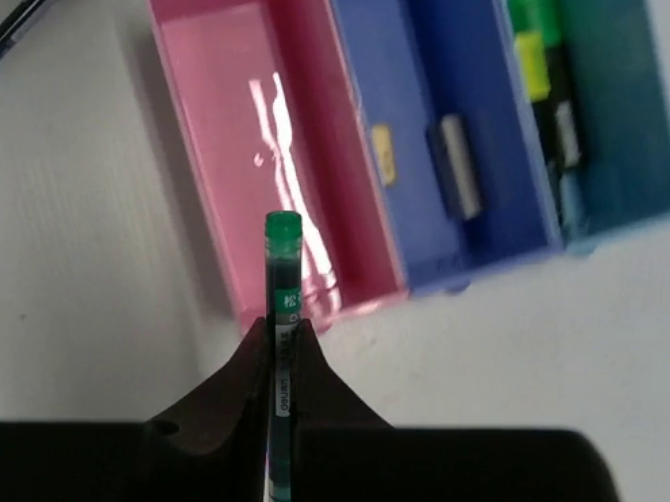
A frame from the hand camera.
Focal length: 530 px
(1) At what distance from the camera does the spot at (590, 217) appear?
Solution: About 315 mm.
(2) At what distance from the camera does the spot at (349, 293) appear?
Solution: About 278 mm.
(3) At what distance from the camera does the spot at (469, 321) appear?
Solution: About 314 mm.
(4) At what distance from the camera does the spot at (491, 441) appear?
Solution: About 33 mm.
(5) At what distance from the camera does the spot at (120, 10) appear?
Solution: About 275 mm.
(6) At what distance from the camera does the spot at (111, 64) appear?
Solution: About 274 mm.
